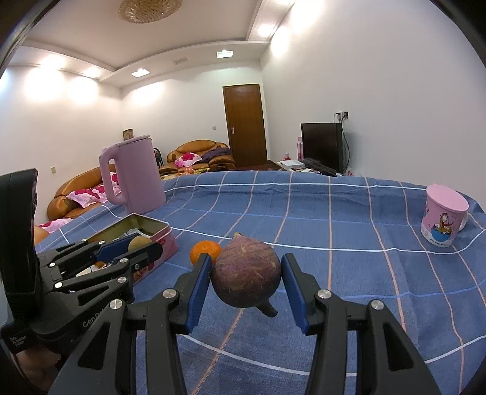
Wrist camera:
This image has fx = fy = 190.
The horizontal direction the television must move in the image to reach the mottled brown-and-purple fruit at pixel (247, 270) is left.
Distance to the camera of the television, compared with the mottled brown-and-purple fruit at pixel (247, 270): farther.
Toward the mottled brown-and-purple fruit at pixel (247, 270), the television must move in the image in this vertical direction: down.
